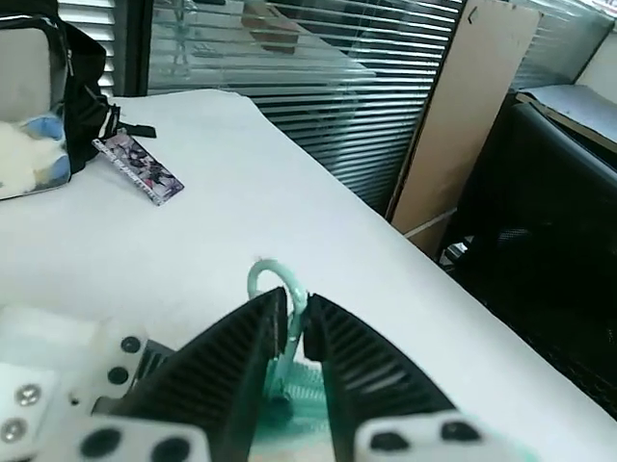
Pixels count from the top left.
<question>What is the depth value of the point at (4,94)?</question>
<answer>0.399 meters</answer>
<question>Work out how far the patterned tag @ (139,166) is from the camera's viewpoint.</question>
<answer>0.528 meters</answer>
<question>Let me know the depth of the bag @ (40,95).</question>
<answer>0.421 meters</answer>
<question>Work out whether the point at (264,211) or the point at (68,88) is the more distant one.</question>
<answer>the point at (264,211)</answer>
<question>For this photo, is the point at (274,171) or the point at (106,218) closer to the camera?</question>
<answer>the point at (106,218)</answer>
